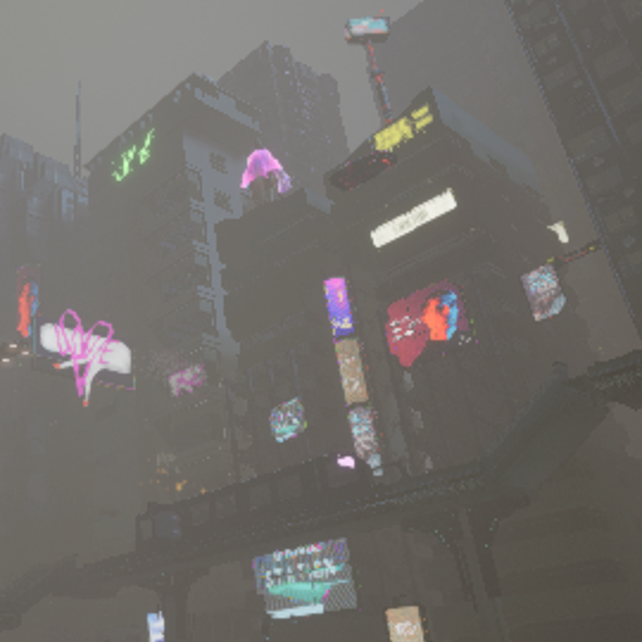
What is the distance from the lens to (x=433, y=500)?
45.8 meters

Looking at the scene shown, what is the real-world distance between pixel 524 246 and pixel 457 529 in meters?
27.3

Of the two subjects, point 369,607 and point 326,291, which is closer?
point 369,607

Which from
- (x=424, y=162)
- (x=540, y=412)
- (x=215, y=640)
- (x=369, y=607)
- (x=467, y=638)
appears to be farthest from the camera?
(x=215, y=640)

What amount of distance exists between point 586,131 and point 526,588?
2999 cm

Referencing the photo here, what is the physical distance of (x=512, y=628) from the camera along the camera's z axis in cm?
5297

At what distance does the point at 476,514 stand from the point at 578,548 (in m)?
7.61

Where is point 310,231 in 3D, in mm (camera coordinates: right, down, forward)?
(-1542, -8315, 69892)

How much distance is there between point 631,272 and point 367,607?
2994 cm

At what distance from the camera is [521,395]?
2195 inches

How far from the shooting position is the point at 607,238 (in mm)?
52016

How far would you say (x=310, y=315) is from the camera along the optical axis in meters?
70.6

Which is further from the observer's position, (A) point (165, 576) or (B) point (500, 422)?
(A) point (165, 576)

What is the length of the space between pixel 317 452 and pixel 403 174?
24168 millimetres

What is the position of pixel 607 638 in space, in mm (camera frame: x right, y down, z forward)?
(15645, 18012, 49967)

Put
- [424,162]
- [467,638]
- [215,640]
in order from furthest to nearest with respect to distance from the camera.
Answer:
1. [215,640]
2. [424,162]
3. [467,638]

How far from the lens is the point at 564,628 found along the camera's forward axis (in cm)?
5144

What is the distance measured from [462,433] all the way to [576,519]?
8932 mm

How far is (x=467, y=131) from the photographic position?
67.1m

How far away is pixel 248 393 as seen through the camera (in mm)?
68254

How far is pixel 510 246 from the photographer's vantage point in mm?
63624

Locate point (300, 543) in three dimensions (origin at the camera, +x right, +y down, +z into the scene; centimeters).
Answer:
(-200, 1516, 5482)
